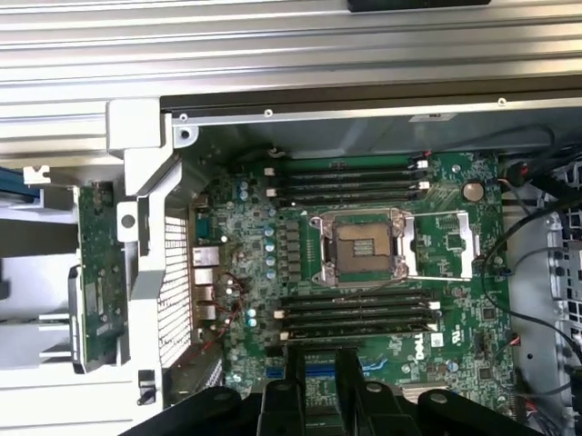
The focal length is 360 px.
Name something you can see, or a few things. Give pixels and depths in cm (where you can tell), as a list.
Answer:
- large green motherboard (456, 272)
- gpu (95, 272): 30.6 cm

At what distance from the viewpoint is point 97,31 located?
38.6 cm

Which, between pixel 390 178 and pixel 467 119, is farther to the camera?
pixel 390 178

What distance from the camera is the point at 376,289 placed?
0.350 m

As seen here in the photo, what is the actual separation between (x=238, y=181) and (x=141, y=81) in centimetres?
15.8

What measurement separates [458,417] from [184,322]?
0.253 meters

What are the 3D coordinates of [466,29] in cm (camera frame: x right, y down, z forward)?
(19.2, -21.0, 38.5)

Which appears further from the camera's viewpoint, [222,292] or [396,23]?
[396,23]

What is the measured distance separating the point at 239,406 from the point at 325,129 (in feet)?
0.626

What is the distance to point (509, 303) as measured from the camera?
1.182 feet

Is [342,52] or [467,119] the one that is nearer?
[467,119]

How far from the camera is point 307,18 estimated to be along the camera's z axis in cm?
38.7

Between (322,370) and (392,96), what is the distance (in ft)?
0.843

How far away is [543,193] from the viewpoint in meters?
0.366

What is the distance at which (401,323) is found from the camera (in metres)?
0.344

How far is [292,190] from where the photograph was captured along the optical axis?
353 millimetres

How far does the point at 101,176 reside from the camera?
0.372m

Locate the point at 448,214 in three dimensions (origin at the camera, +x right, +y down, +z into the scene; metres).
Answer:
(0.157, -0.007, 0.354)
